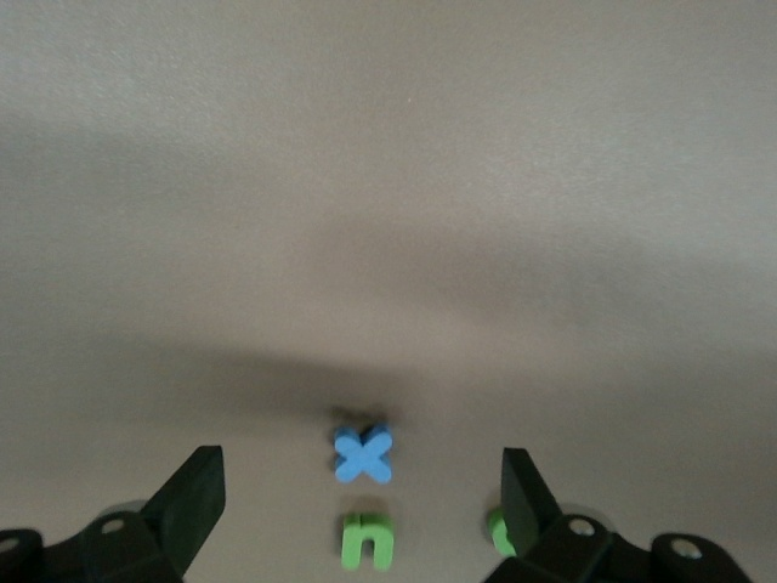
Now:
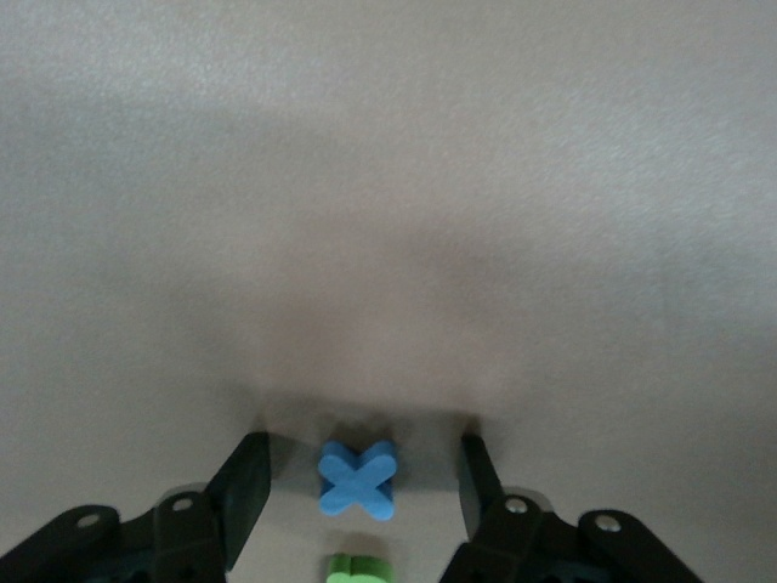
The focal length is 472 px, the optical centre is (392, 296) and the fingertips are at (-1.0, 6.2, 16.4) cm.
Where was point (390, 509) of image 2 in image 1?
[389, 474]
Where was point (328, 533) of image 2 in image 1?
[341, 497]
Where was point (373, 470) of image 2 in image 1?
[376, 445]
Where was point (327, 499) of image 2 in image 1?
[341, 470]
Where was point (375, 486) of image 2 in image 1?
[378, 457]
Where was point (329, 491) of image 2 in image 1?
[342, 464]
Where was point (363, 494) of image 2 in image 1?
[369, 465]
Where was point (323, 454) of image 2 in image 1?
[337, 436]
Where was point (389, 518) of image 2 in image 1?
[388, 481]
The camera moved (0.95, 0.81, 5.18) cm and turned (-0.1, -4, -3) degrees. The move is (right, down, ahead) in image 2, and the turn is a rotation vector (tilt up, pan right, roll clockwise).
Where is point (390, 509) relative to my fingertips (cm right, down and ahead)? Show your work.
Match in image 1: (389, 474)
Lens distortion: small
Without the rotation = (389, 474) rotated by (0.1, 4, 3) degrees = (413, 474)
Disparity in y = 474 − 509 = -35 px
Pixels from centre = 474 − 296 = 178 px
Depth = (focal length × move down − pixels from centre × move ahead) / disparity = (472 × 0.81 − 178 × 5.18) / (-35) = (382.32 − 922.04) / (-35) = -539.72 / (-35) = 15.4 cm
Right of the camera = (x − centre x) × depth / focal length = (390 − 392) × 15.4 / 472 = -0.1 cm
Down from the camera = (y − centre y) × depth / focal length = (509 − 296) × 15.4 / 472 = 6.9 cm
From the fingertips = (right, down, depth) − fingertips = (-0.1, 6.9, 15.4) − (-1.0, 6.2, 16.4) = (0.9, 0.7, -1.0) cm
Between the fingers? yes
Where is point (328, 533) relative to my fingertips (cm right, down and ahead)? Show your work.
Match in image 1: (341, 497)
Lens distortion: small
Without the rotation = (341, 497) rotated by (0.1, 4, 3) degrees = (364, 493)
Disparity in y = 493 − 533 = -40 px
Pixels from centre = 493 − 296 = 197 px
Depth = (focal length × move down − pixels from centre × move ahead) / disparity = (472 × 0.81 − 197 × 5.18) / (-40) = (382.32 − 1020.46) / (-40) = -638.14 / (-40) = 16.0 cm
Right of the camera = (x − centre x) × depth / focal length = (328 − 392) × 16.0 / 472 = -2.2 cm
Down from the camera = (y − centre y) × depth / focal length = (533 − 296) × 16.0 / 472 = 8.0 cm
From the fingertips = (right, down, depth) − fingertips = (-2.2, 8.0, 16.0) − (-1.0, 6.2, 16.4) = (-1.2, 1.8, -0.4) cm
Between the fingers? maybe
